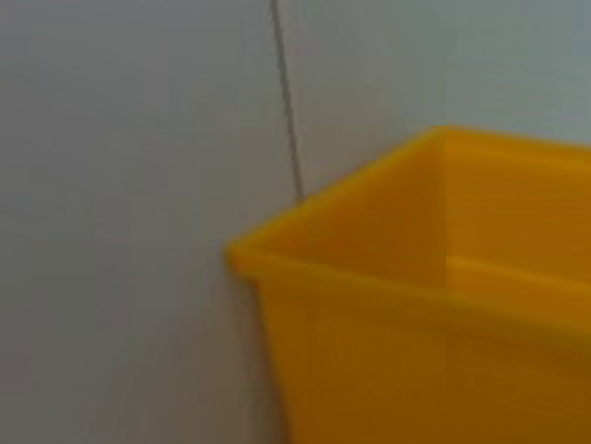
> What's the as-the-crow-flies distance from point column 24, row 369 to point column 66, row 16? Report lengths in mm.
107 mm
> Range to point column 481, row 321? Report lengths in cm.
41.3 cm
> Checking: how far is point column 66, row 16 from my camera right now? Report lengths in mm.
403 mm
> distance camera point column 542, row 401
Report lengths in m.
0.412 m
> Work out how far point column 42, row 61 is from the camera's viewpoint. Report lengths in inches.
15.7 in
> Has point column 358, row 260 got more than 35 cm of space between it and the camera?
yes
